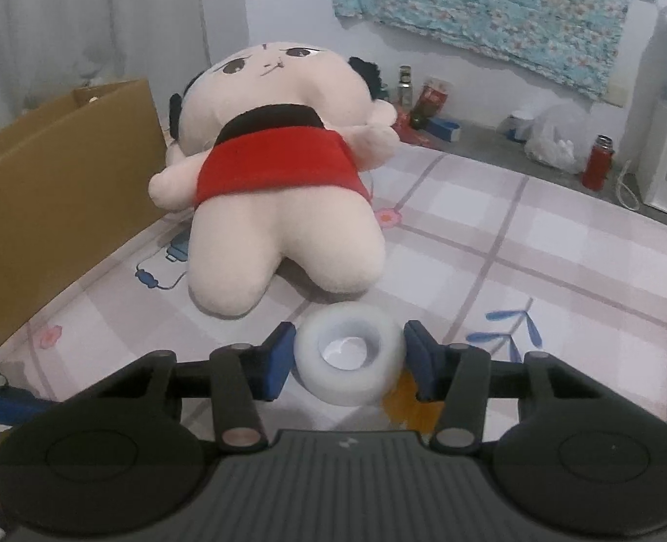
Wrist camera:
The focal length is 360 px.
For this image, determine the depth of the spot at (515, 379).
82 mm.
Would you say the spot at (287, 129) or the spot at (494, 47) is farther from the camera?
The spot at (494, 47).
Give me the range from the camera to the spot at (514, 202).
259 mm.
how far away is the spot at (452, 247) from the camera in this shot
232 mm.
